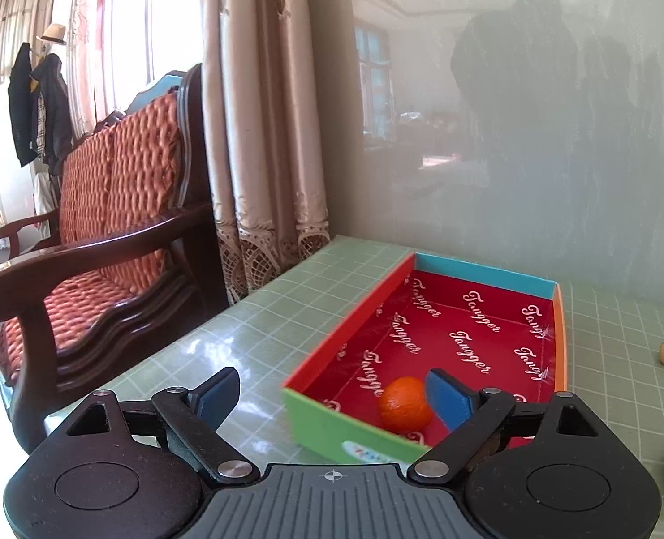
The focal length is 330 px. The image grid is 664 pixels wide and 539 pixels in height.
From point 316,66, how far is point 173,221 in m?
0.396

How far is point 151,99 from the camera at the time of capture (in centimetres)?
73.3

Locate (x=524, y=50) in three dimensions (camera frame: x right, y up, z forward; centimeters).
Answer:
(27.6, 32.4, 34.7)

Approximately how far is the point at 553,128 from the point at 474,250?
0.792ft

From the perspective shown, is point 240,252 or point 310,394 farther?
point 240,252

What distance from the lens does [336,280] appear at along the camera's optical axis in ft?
1.447

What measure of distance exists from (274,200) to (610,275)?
1.900ft

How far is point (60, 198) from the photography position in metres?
1.448

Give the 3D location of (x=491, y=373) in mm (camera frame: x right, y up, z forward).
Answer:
(139, -89, 258)

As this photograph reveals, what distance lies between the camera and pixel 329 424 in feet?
0.570

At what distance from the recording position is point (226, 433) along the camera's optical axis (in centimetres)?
22.1

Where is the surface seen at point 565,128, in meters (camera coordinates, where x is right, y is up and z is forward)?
(0.330, 0.208, 0.361)

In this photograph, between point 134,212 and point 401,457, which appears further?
point 134,212

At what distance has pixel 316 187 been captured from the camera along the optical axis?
57.9 centimetres

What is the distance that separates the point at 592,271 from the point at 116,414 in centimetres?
56.8

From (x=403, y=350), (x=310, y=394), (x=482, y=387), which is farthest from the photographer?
(x=403, y=350)

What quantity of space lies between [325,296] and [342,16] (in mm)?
497

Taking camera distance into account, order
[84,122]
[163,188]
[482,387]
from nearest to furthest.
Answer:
1. [482,387]
2. [163,188]
3. [84,122]

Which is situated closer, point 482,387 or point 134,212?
point 482,387

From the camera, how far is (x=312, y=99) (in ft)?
1.701

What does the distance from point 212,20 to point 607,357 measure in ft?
2.427

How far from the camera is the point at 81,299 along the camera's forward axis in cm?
75.7

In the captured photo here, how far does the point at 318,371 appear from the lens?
0.222 metres
